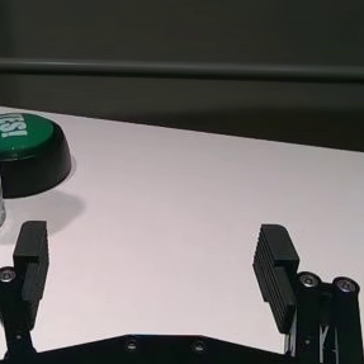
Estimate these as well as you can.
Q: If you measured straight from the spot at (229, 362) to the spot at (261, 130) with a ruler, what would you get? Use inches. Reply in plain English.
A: Straight-line distance, the spot at (229, 362) to the spot at (261, 130): 35 inches.
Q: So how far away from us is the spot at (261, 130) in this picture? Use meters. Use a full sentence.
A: From the lens, the spot at (261, 130) is about 0.99 meters away.
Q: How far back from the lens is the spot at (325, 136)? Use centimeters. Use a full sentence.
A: Looking through the camera, the spot at (325, 136) is about 99 centimeters away.
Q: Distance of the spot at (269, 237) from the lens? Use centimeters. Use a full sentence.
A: Relative to the camera, the spot at (269, 237) sits at a depth of 17 centimeters.
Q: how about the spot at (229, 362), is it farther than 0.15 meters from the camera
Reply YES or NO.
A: NO.
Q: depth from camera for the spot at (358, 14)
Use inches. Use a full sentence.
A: The spot at (358, 14) appears at a camera distance of 34 inches.
